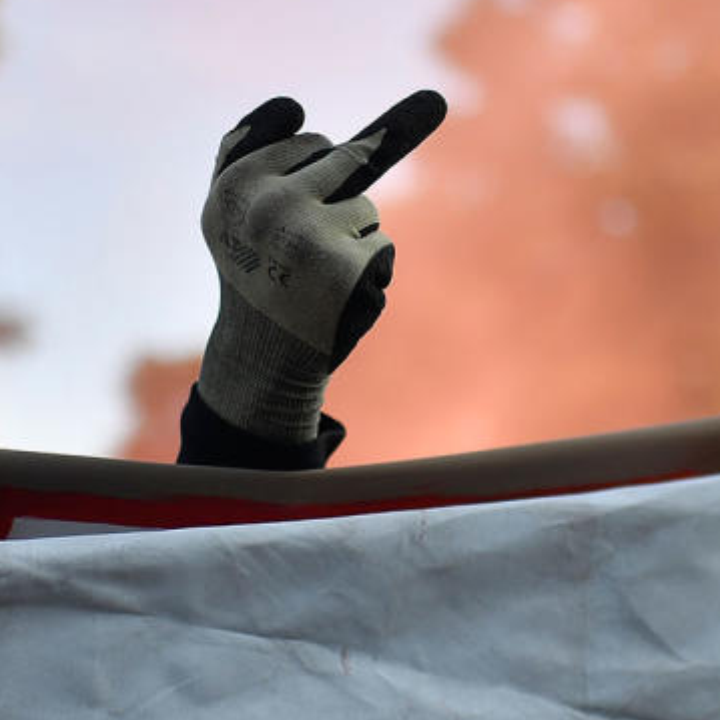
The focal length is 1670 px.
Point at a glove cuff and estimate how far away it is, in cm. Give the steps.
Location: (261, 374)
Opposite edges: (217, 309), (311, 440)
Span in the image = √((311 − 217)² + (440 − 309)²) = 161 px
Physical span ≈ 8.1 cm
Distance = focal length × physical span / span in the image = 1670 × 8.1 / 161 = 84.0 cm
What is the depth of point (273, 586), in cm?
66.1
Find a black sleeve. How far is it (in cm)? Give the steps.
Location: (249, 446)
Opposite edges: (183, 436), (335, 450)
Span in the image = √((335 − 183)² + (450 − 436)²) = 153 px
Physical span ≈ 7.8 cm
Distance = focal length × physical span / span in the image = 1670 × 7.8 / 153 = 85.1 cm
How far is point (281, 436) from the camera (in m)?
0.842
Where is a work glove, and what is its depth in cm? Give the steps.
Location: (297, 259)
Opposite edges: (249, 432), (410, 95)
Span in the image = √((410 − 249)² + (432 − 95)²) = 373 px
Physical span ≈ 18.6 cm
Distance = focal length × physical span / span in the image = 1670 × 18.6 / 373 = 83.3 cm
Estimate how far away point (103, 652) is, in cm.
63.8
